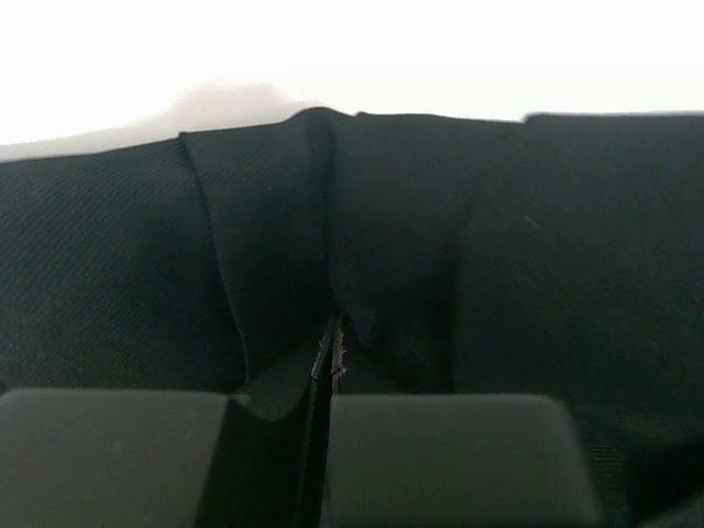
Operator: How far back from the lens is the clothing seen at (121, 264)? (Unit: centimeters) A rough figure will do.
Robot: 11
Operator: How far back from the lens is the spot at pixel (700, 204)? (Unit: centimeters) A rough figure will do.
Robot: 12
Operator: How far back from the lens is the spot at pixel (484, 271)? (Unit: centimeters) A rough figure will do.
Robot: 12
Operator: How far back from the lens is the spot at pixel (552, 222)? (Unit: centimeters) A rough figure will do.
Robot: 12
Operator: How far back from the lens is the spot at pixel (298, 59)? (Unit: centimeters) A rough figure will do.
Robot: 12
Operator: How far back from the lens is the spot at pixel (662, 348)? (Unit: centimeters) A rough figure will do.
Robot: 12
